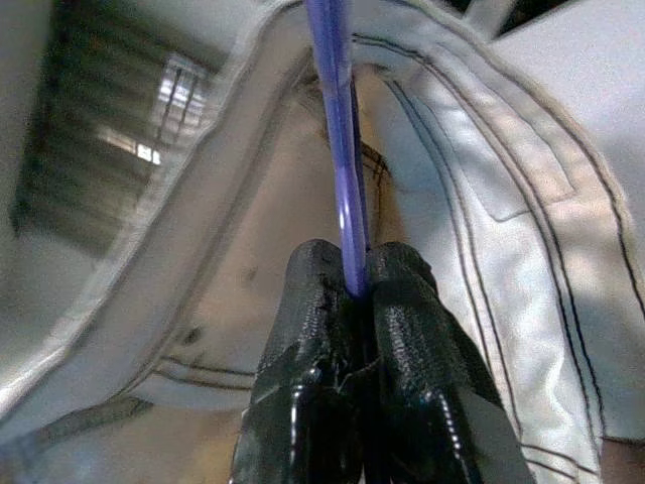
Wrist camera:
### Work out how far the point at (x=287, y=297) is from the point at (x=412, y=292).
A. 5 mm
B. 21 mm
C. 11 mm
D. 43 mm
B.

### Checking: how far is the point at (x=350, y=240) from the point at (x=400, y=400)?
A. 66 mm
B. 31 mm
B.

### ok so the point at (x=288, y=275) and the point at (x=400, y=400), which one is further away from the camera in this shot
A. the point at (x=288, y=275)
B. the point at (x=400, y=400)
A.

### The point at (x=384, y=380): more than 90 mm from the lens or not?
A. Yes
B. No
B.

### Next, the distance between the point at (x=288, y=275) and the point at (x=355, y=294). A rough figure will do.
14 mm.

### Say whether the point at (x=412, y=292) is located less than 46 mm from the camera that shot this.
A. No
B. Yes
A.

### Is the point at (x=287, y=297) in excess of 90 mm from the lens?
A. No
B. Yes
A.

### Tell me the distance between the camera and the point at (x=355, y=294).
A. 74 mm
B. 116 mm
A.

